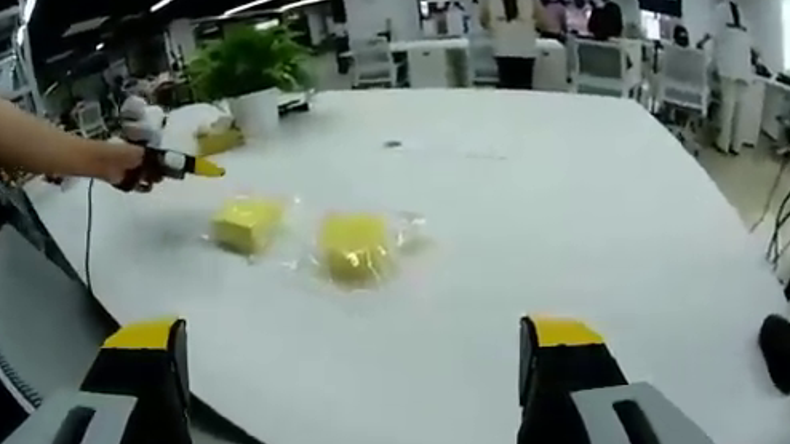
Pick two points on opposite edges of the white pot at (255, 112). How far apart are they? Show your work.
Actual size ≈ 12.4 cm
Opposite edges: (234, 121), (276, 110)
Size in the image = √((276 - 234)² + (121 - 110)²) = 43 px
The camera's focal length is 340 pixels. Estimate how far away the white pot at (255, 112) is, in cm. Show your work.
Depth = focal length · actual size / size in the image = 340 · 12.4 / 43 = 98.0 cm
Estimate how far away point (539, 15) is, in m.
2.23
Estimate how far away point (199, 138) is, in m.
0.84
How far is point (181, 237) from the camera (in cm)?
48.9
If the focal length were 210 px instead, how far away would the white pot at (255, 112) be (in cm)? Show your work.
Depth = focal length · actual size / size in the image = 210 · 12.4 / 43 = 60.6 cm
